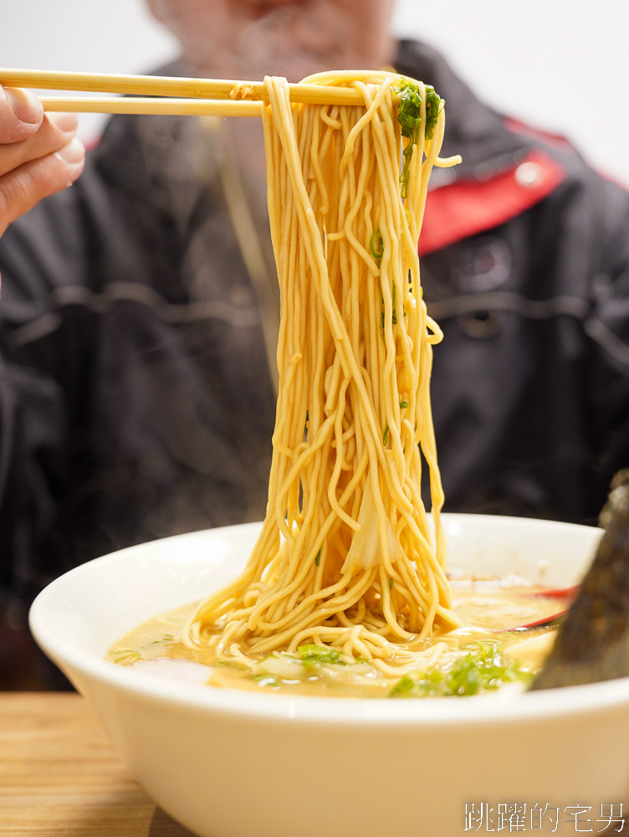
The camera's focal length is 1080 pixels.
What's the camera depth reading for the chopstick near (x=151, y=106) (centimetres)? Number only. 35.5
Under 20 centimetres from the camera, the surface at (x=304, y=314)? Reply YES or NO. NO
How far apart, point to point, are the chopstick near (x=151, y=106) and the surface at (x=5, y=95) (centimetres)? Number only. 4.8
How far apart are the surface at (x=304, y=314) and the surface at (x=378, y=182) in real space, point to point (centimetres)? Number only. 5.0
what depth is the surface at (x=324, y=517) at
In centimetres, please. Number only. 37.1
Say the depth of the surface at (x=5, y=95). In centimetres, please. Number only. 35.3
